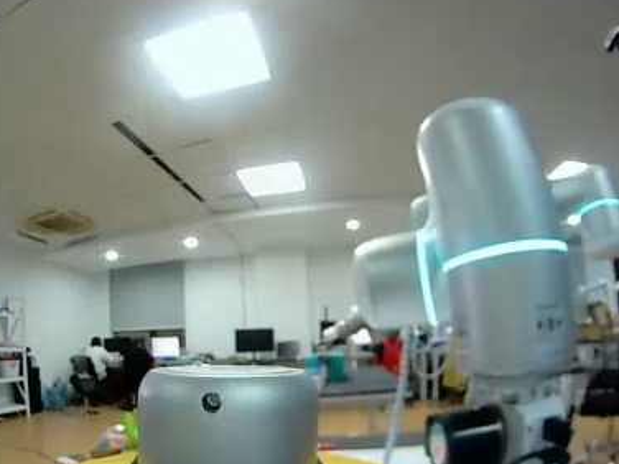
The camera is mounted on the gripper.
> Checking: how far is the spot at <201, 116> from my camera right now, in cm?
approximately 245.3cm
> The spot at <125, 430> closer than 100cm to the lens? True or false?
false
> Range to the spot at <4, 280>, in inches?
approximately 135.9in
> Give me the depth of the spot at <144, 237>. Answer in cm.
approximately 435.7cm
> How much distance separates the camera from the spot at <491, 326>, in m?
approximately 0.189m
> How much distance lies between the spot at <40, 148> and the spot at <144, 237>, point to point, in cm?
approximately 229.9cm
